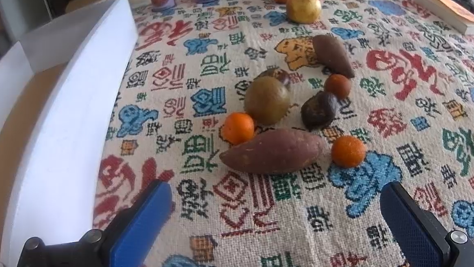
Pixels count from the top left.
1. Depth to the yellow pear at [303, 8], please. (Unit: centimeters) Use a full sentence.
From where the picture was taken, the yellow pear at [303, 8] is about 42.5 cm away.
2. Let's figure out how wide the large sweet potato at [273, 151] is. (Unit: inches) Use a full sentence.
For the large sweet potato at [273, 151], the width is 1.6 in.
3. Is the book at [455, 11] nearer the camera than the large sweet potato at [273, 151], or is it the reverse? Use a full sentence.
Between the book at [455, 11] and the large sweet potato at [273, 151], the one closer to the camera is the large sweet potato.
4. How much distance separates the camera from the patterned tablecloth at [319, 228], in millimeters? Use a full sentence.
The depth of the patterned tablecloth at [319, 228] is 191 mm.
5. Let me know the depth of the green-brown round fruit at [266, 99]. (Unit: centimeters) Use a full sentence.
The estimated depth of the green-brown round fruit at [266, 99] from the camera is 25.4 cm.
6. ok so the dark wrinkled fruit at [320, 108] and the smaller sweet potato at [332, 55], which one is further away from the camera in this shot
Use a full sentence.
Between the dark wrinkled fruit at [320, 108] and the smaller sweet potato at [332, 55], the greater distance from the camera belongs to the smaller sweet potato.
